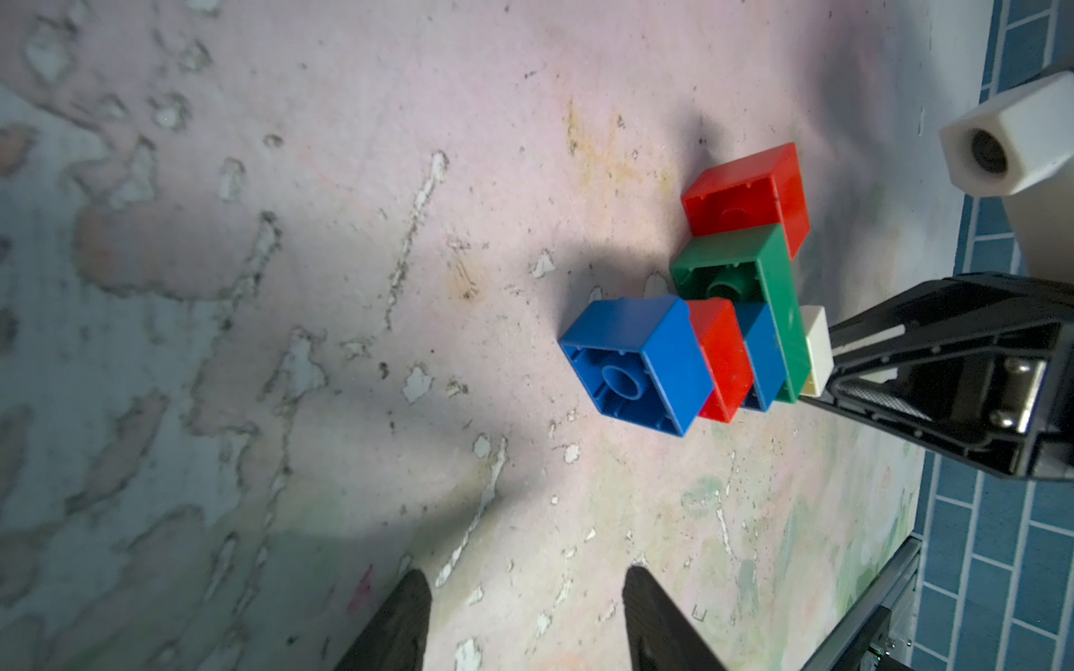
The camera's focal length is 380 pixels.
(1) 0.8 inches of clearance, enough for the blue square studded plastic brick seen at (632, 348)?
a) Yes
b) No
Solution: b
